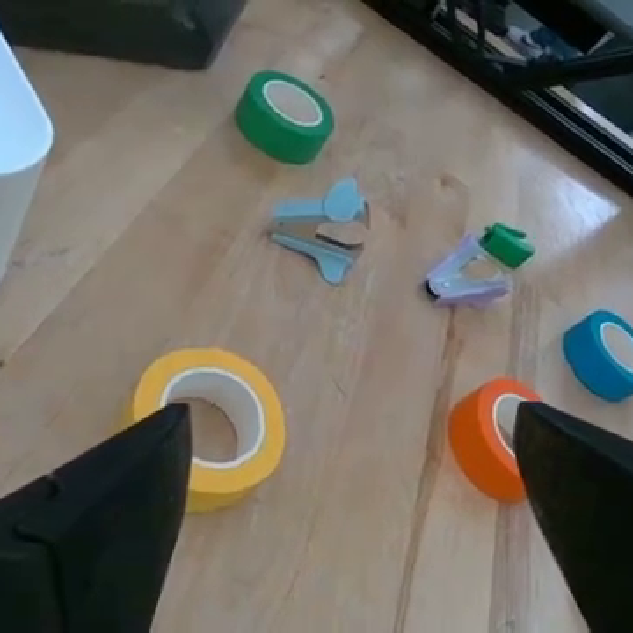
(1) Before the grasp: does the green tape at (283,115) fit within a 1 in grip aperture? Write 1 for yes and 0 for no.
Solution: 0
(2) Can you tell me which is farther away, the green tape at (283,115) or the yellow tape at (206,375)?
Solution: The green tape
